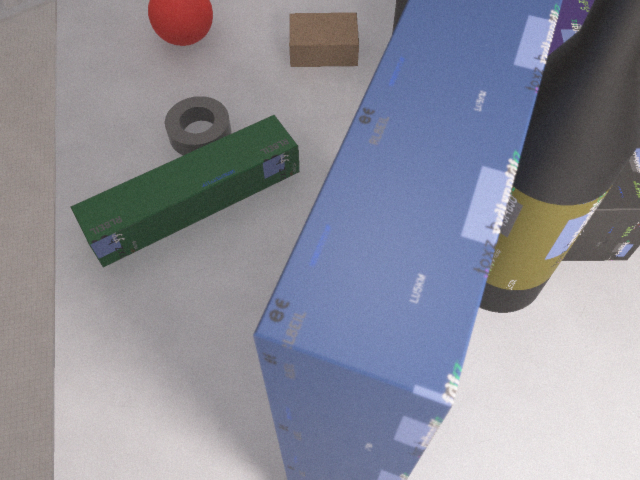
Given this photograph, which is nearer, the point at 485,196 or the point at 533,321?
the point at 485,196

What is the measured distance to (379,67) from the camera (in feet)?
0.710

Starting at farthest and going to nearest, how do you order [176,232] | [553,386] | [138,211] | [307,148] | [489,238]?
[307,148] → [176,232] → [138,211] → [553,386] → [489,238]

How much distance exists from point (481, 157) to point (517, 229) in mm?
217

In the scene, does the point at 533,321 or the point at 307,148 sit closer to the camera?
the point at 533,321

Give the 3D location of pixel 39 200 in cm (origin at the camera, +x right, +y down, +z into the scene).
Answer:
(-66.1, -9.3, 148.3)

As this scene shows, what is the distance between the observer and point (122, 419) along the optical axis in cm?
45.2

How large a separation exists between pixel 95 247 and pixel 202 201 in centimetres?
9.1

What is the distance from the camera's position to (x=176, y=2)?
0.603 metres

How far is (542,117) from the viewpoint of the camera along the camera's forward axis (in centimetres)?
33.3

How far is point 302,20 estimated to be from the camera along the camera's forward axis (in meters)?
0.628

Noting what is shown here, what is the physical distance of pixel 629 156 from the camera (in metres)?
0.343

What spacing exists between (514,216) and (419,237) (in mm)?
230

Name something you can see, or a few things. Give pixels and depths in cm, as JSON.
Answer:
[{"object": "box", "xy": [186, 190], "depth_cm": 51.0}]

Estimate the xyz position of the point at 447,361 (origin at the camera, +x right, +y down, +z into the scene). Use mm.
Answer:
(33, 31, 162)

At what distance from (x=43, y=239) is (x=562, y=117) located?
4.383 feet

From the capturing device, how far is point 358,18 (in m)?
0.673

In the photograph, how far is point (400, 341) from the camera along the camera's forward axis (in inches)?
6.48
